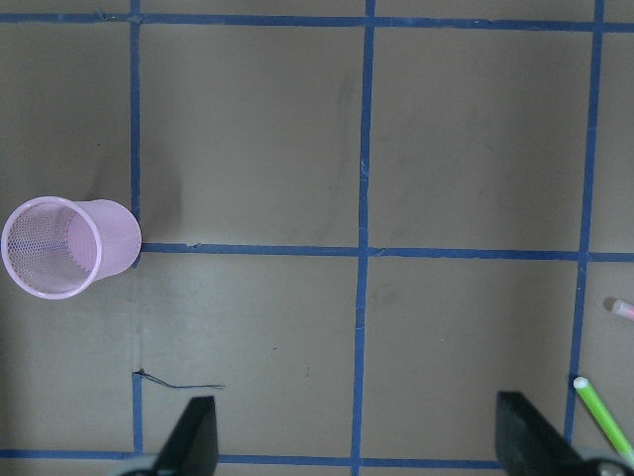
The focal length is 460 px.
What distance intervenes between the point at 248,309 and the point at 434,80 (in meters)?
0.31

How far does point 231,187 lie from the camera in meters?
0.49

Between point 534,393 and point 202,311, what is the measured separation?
37.8cm

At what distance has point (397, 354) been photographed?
0.51 metres

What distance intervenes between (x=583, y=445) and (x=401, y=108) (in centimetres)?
42.8

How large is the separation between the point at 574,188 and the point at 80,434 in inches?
23.89

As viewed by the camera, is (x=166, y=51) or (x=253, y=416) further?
(x=253, y=416)

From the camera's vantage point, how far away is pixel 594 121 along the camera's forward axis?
1.584ft

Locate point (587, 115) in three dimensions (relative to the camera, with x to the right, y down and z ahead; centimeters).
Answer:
(28.2, -12.9, 48.2)

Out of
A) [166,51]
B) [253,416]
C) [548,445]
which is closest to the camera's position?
[548,445]

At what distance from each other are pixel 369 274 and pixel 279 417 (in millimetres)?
191

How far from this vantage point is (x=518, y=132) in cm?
48.4

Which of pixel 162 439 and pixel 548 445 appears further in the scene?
pixel 162 439

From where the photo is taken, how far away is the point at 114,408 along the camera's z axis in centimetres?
51.5

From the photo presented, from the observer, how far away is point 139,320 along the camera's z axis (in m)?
0.51

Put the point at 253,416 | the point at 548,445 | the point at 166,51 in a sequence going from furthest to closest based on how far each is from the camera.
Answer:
the point at 253,416
the point at 166,51
the point at 548,445

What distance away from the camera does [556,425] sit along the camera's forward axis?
0.52 m

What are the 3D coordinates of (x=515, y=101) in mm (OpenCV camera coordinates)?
(205, -143, 481)

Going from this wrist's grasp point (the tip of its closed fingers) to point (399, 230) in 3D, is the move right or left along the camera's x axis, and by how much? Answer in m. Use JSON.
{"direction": "right", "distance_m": 0.075}

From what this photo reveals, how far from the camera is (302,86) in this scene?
48.1 centimetres

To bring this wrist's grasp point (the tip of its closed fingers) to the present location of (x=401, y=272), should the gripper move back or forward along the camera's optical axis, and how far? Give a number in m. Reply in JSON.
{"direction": "forward", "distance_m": 0.339}

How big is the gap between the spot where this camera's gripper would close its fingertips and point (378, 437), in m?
0.40

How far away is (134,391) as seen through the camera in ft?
1.69

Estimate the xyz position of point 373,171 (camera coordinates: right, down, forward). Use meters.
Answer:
(0.058, -0.071, 0.489)

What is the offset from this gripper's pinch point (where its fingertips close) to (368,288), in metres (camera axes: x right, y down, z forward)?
(0.041, -0.003, 0.341)

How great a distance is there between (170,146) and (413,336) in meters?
0.33

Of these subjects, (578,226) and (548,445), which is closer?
(548,445)
